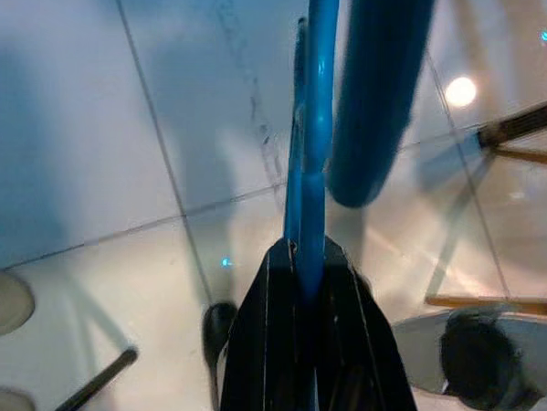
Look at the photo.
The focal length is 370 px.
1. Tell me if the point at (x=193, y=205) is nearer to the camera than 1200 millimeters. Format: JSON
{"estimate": true}
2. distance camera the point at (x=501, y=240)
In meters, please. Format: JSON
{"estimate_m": 0.792}
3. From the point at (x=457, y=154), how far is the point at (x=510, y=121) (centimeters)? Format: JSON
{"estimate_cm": 11.6}
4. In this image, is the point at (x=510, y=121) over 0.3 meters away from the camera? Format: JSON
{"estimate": true}
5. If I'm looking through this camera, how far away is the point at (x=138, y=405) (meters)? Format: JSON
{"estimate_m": 0.613}
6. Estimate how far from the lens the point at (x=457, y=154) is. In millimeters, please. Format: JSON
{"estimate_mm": 798}
